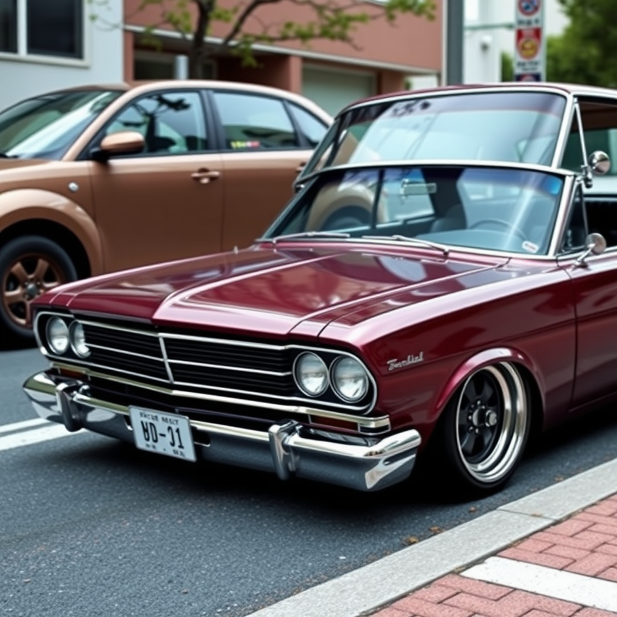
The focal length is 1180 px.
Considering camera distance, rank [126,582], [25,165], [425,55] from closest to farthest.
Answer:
1. [126,582]
2. [25,165]
3. [425,55]

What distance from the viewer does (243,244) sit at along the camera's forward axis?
9.55 metres

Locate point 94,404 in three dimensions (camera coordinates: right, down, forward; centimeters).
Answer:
(-90, 40, 495)

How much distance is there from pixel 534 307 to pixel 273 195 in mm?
4915

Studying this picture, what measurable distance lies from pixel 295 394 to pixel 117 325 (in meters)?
0.91

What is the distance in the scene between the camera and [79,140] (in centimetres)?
855

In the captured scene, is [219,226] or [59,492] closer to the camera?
[59,492]

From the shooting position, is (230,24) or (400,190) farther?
(230,24)

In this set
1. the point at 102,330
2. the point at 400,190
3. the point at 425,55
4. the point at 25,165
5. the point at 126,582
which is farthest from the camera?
the point at 425,55

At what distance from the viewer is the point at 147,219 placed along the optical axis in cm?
890

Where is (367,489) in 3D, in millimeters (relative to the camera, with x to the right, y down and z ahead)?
(209, 644, 4184)

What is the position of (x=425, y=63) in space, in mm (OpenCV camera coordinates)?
(2738, -5753, 27625)

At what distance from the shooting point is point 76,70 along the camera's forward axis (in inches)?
720

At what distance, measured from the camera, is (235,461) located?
177 inches

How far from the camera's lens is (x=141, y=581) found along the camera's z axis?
391 centimetres

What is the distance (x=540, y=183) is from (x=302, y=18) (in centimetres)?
1838

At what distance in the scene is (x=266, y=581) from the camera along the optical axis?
3922 mm

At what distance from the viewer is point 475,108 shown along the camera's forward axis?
5.94m

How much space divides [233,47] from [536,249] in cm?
1273

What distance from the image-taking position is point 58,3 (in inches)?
706

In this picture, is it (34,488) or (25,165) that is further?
(25,165)

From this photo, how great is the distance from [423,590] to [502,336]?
1363 mm

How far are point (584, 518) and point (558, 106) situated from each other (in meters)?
2.19
